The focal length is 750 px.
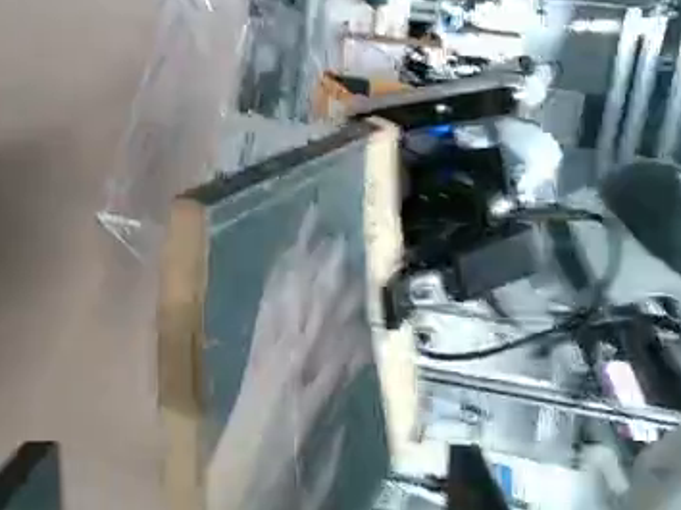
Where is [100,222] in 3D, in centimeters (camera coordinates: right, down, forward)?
(-26.3, -3.6, 80.4)

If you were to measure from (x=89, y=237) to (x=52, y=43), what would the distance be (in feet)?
0.724

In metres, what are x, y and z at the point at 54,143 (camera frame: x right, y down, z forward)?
(-0.267, -0.104, 0.680)

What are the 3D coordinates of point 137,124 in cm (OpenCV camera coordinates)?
(-23.8, -15.4, 85.8)

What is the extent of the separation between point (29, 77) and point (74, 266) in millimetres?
216

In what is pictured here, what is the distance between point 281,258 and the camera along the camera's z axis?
0.344m

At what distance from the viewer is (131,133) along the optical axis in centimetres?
84.5

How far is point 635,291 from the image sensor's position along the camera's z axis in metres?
0.601

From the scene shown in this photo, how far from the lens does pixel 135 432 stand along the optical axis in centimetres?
102.5

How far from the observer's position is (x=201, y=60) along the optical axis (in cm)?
102.6

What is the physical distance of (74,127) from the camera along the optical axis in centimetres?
71.1

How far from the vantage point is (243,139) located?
0.883 meters

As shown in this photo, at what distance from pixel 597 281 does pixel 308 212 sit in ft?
1.044

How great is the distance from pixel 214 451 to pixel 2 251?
429mm

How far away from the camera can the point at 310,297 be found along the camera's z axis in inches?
14.94

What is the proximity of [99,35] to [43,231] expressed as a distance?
0.206m

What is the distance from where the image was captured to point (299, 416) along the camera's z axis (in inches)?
14.52
